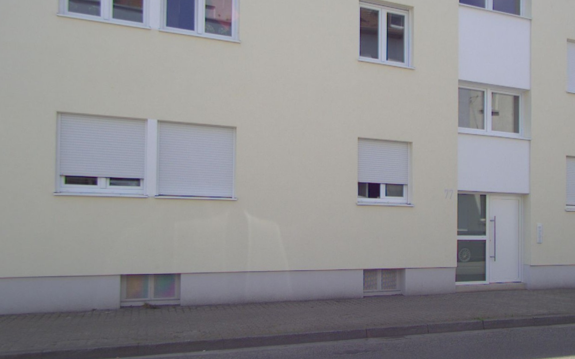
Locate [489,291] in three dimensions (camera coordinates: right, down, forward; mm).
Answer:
(3830, 2038, 8257)

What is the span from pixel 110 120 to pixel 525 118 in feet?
29.3

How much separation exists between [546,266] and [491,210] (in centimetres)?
196

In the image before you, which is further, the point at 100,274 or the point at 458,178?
the point at 458,178

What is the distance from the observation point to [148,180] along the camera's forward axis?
7890 mm

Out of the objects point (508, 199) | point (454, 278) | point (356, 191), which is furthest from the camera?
point (508, 199)

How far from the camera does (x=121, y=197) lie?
774 cm

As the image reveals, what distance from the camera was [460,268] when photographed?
988cm

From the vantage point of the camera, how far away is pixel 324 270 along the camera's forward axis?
8698mm

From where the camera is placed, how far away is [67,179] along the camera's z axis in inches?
296

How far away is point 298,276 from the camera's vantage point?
8532 mm

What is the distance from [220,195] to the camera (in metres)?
8.23

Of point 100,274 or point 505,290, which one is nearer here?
point 100,274

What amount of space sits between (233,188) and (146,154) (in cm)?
157

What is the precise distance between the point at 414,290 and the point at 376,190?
208 cm

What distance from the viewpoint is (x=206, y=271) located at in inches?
318

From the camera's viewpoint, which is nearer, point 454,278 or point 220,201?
point 220,201

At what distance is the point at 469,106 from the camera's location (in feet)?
41.0

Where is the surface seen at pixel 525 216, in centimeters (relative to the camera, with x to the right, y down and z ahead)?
(557, 82, 1029)

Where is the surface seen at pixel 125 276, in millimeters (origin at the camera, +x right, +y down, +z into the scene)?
(-2758, 1603, 7874)

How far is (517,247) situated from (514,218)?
0.66 m

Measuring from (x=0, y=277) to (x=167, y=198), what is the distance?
2.71 meters

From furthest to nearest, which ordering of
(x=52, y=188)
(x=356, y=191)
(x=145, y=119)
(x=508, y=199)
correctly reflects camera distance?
(x=508, y=199)
(x=356, y=191)
(x=145, y=119)
(x=52, y=188)
